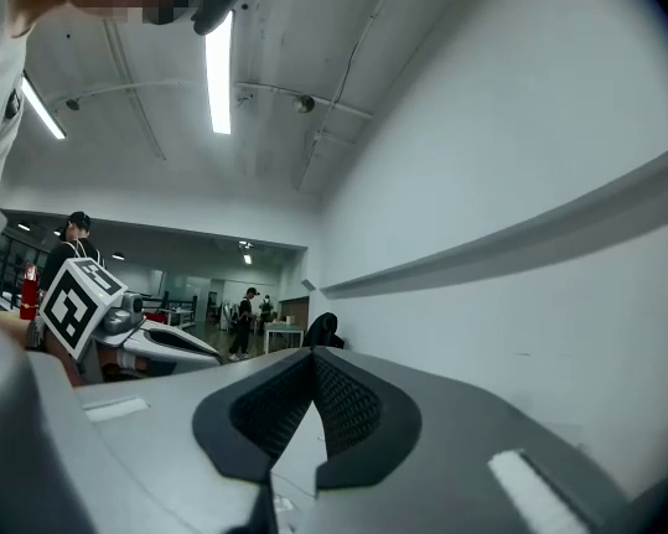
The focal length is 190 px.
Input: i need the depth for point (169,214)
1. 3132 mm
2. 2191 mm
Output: 2
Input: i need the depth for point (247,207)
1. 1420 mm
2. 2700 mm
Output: 2
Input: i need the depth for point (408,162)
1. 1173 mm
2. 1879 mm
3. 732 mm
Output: 1
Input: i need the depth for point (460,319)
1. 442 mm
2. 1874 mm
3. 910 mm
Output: 3
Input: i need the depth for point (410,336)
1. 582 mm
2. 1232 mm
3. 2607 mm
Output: 2
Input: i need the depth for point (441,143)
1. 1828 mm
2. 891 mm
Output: 2
